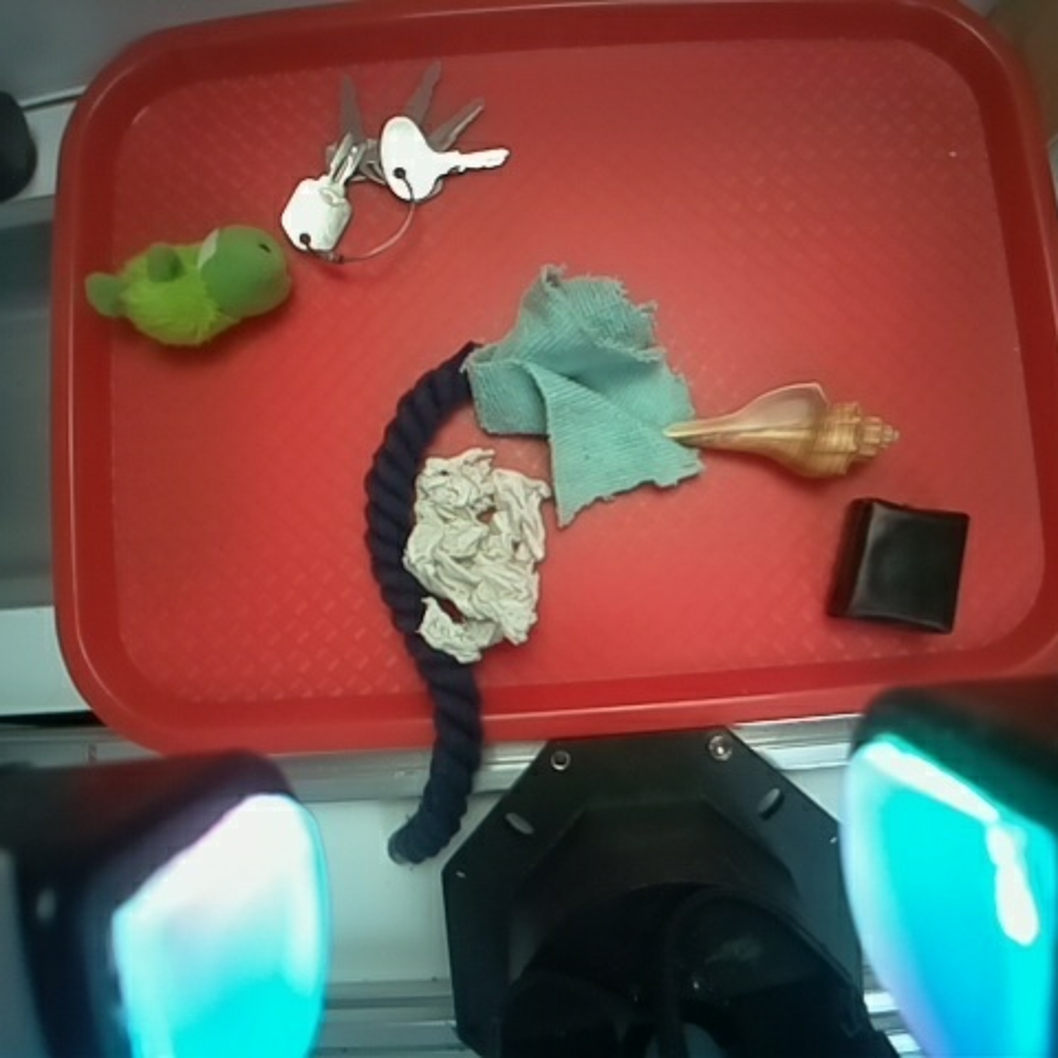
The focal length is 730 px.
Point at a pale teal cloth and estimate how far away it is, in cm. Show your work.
Pixel: (578, 393)
Opposite edges: (531, 288), (621, 491)
Span in pixels = sqrt((621 - 531)**2 + (491 - 288)**2) = 222 px
Actual span ~ 7.9 cm
Depth = focal length * actual span / span in pixels = 730 * 7.9 / 222 = 26.0 cm
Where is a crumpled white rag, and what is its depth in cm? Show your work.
Pixel: (477, 552)
Opposite edges: (460, 659), (488, 450)
Span in pixels = sqrt((488 - 460)**2 + (659 - 450)**2) = 211 px
Actual span ~ 7.9 cm
Depth = focal length * actual span / span in pixels = 730 * 7.9 / 211 = 27.3 cm
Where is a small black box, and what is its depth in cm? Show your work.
Pixel: (902, 565)
Opposite edges: (836, 556), (958, 573)
Span in pixels = sqrt((958 - 836)**2 + (573 - 556)**2) = 123 px
Actual span ~ 4.5 cm
Depth = focal length * actual span / span in pixels = 730 * 4.5 / 123 = 26.7 cm
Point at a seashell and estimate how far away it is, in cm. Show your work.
Pixel: (792, 430)
Opposite edges: (776, 462), (796, 383)
Span in pixels = sqrt((796 - 776)**2 + (462 - 383)**2) = 81 px
Actual span ~ 3.0 cm
Depth = focal length * actual span / span in pixels = 730 * 3.0 / 81 = 27.0 cm
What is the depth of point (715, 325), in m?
0.29
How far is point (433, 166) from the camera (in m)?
0.29
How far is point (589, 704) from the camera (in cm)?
26.8
